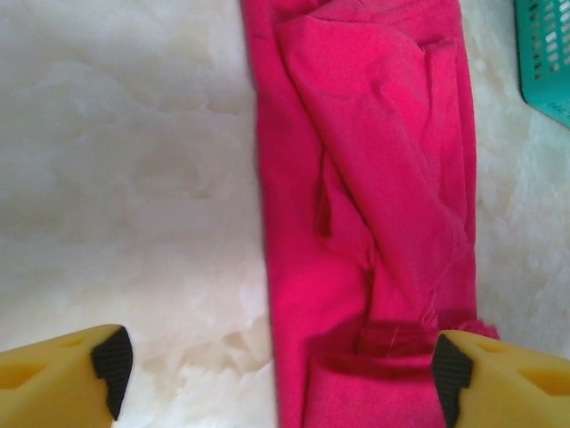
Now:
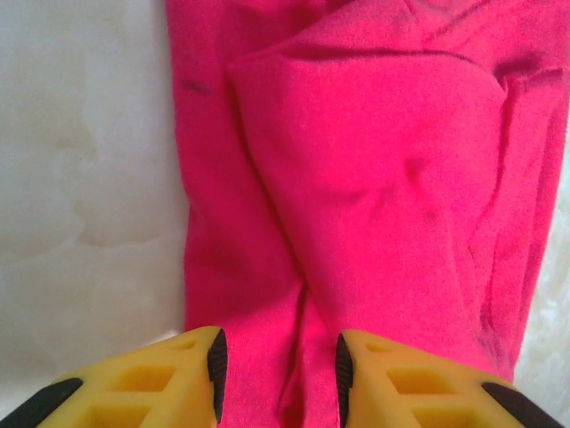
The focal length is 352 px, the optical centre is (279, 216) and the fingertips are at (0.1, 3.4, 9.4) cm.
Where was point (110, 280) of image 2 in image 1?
[221, 130]
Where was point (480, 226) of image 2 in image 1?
[425, 132]
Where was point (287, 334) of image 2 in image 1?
[316, 173]
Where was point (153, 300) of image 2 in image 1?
[241, 145]
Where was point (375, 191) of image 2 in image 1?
[356, 96]
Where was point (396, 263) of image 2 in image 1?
[374, 135]
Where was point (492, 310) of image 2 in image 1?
[447, 197]
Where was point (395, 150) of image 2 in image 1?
[364, 74]
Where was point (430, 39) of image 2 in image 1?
[373, 17]
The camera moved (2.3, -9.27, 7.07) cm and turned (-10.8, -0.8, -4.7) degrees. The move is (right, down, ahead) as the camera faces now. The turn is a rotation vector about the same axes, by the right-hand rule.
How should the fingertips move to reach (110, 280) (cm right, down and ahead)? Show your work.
In image 1: (221, 130)
Lens distortion: small
With the camera's turn undone = (221, 130) rotated by (10.8, 0.8, 4.7) degrees = (233, 51)
Disparity in y = 51 − 280 = -229 px
Pixels from centre = 51 − 216 = -165 px
Depth = (focal length × move down − pixels from centre × move ahead) / disparity = (352 × (-9.27) − (-165) × 7.07) / (-229) = (-3263.04 − (-1166.55)) / (-229) = -2096.49 / (-229) = 9.2 cm
Right of the camera = (x − centre x) × depth / focal length = (110 − 279) × 9.2 / 352 = -4.4 cm
Down from the camera = (y − centre y) × depth / focal length = (280 − 216) × 9.2 / 352 = 1.7 cm
From the fingertips = (right, down, depth) − fingertips = (-4.4, 1.7, 9.2) − (0.1, 3.4, 9.4) = (-4.5, -1.7, -0.2) cm
Is that point where the fingertips would close? maybe
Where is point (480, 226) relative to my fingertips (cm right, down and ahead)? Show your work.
In image 1: (425, 132)
Lens distortion: small
With the camera's turn undone = (425, 132) rotated by (10.8, 0.8, 4.7) degrees = (450, 71)
Disparity in y = 71 − 226 = -155 px
Pixels from centre = 71 − 216 = -145 px
Depth = (focal length × move down − pixels from centre × move ahead) / disparity = (352 × (-9.27) − (-145) × 7.07) / (-155) = (-3263.04 − (-1025.15)) / (-155) = -2237.89 / (-155) = 14.4 cm
Right of the camera = (x − centre x) × depth / focal length = (480 − 279) × 14.4 / 352 = 8.2 cm
Down from the camera = (y − centre y) × depth / focal length = (226 − 216) × 14.4 / 352 = 0.4 cm
From the fingertips = (right, down, depth) − fingertips = (8.2, 0.4, 14.4) − (0.1, 3.4, 9.4) = (8.1, -3.0, 5.0) cm
Is that point where the fingertips would close? no
